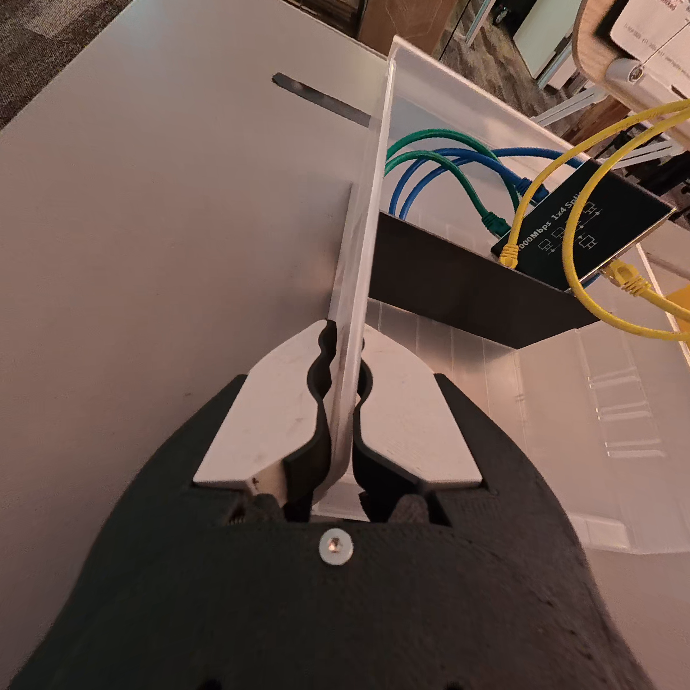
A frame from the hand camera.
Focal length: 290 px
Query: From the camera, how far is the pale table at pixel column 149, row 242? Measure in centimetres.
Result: 18.6 centimetres
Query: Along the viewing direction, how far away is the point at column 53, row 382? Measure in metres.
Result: 0.141 metres
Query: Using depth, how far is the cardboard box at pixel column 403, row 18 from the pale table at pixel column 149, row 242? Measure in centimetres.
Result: 275.4 centimetres
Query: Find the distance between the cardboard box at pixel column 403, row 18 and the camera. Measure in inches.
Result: 75.2 inches
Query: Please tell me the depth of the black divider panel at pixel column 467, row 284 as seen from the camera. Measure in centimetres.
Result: 19.7 centimetres
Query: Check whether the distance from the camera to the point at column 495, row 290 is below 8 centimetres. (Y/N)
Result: N
